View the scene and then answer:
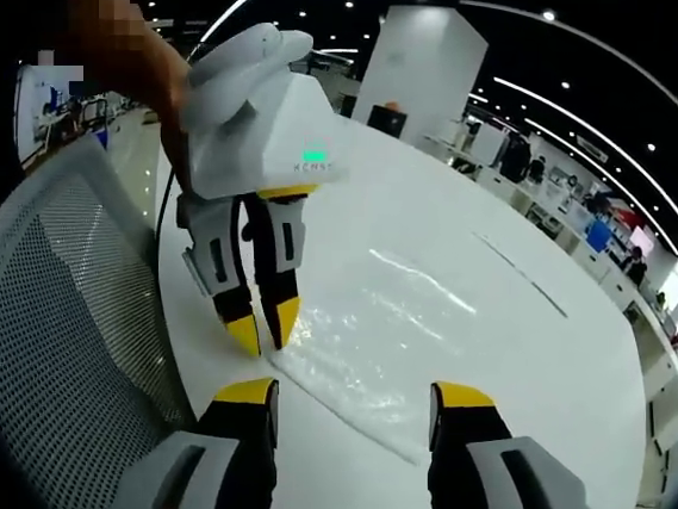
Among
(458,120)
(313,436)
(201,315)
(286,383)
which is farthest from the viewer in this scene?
(458,120)

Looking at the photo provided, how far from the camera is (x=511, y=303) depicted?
345 millimetres

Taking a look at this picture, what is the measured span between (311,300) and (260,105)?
198 millimetres

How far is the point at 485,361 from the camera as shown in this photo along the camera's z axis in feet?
0.771

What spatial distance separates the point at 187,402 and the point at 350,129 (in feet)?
4.144

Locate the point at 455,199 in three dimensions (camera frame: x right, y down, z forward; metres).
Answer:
(0.355, -0.169, 0.699)

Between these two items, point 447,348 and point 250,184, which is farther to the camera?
point 447,348

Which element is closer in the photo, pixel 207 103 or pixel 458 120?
pixel 207 103

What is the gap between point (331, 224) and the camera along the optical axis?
0.373m

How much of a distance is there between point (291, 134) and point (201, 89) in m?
0.041

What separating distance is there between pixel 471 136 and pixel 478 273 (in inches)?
90.85

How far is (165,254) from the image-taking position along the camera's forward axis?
23.5cm

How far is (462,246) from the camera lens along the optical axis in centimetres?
45.3

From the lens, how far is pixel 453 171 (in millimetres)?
1119

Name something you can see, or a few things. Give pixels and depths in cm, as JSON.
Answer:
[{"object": "bag", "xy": [383, 337], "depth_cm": 23.4}]

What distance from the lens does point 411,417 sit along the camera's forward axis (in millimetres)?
171

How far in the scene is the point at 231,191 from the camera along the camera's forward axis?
0.311 feet

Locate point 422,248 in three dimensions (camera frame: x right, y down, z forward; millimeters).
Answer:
(135, -10, 394)
